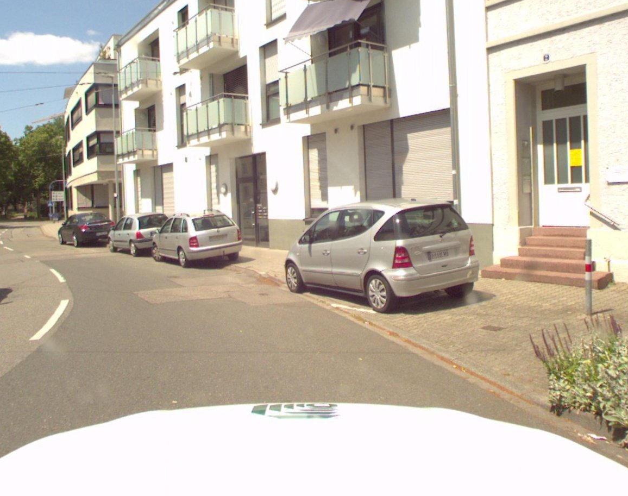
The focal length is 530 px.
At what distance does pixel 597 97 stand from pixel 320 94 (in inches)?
241

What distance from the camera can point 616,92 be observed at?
8.44 metres

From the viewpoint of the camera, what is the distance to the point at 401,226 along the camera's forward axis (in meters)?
9.05

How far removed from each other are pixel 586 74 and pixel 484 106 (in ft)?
6.30

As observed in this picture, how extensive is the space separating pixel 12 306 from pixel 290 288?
4.89 m

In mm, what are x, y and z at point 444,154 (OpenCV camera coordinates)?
(2769, -2012, 11372)

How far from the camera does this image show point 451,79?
10665 millimetres

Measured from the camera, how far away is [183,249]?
13.9 m

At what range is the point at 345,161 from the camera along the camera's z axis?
13.6 metres

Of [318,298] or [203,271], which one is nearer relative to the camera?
[318,298]

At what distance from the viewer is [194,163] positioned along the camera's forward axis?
20803 mm

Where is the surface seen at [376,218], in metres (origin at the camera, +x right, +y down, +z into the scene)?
(0.88, -0.44, 7.76)

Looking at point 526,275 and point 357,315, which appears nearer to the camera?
point 357,315

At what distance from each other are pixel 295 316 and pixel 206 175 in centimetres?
1370

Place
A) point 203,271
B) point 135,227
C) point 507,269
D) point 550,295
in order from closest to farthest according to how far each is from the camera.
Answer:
point 550,295 → point 507,269 → point 203,271 → point 135,227

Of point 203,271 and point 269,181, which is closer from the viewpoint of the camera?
point 203,271

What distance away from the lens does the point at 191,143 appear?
18.7 metres

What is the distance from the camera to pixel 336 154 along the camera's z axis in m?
13.9

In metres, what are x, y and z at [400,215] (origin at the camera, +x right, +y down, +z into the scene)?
(1.18, -0.46, 7.46)

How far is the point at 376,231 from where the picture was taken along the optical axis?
7697 mm

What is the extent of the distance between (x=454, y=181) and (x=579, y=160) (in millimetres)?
2228

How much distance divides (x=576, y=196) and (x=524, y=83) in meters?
2.31

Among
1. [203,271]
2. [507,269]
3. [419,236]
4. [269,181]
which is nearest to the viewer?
[419,236]
